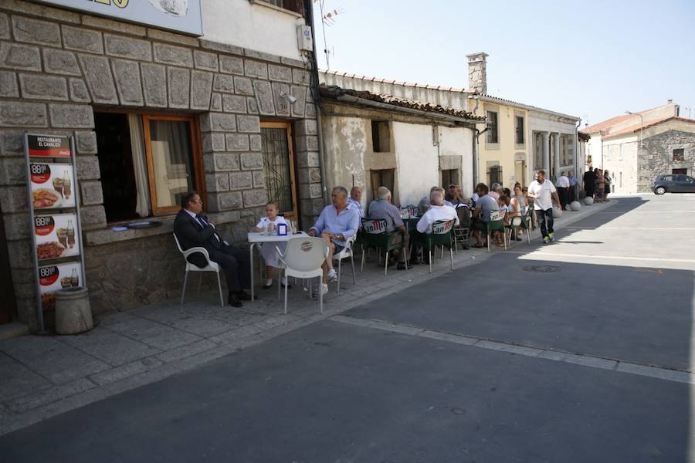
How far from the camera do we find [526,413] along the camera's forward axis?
332cm

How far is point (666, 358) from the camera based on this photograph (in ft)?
13.8

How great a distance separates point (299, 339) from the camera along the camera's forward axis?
16.5 ft

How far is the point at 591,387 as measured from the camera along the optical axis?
3691 mm

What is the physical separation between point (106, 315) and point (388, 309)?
3.32m

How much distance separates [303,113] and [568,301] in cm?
516

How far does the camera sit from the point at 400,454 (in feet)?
9.52

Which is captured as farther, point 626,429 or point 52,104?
point 52,104

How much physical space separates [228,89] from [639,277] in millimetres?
6554

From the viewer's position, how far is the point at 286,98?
8.22 metres

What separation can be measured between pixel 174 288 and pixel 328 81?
6515 millimetres

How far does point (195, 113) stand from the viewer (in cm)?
704

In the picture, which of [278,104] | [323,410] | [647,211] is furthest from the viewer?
[647,211]

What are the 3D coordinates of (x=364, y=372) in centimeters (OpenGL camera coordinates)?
(14, -116, -413)

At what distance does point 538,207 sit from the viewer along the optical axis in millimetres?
11281

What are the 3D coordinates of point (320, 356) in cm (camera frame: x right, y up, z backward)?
(-25, -113, -452)

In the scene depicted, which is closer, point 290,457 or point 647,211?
point 290,457

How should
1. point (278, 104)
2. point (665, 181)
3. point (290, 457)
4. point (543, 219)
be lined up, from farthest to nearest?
1. point (665, 181)
2. point (543, 219)
3. point (278, 104)
4. point (290, 457)

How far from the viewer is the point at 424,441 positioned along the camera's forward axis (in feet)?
9.96

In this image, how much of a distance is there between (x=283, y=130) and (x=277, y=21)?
1.75 metres

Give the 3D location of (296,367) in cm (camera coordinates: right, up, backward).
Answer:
(-44, -116, -428)

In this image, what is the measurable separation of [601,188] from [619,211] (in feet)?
19.9

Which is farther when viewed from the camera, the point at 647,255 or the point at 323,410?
the point at 647,255
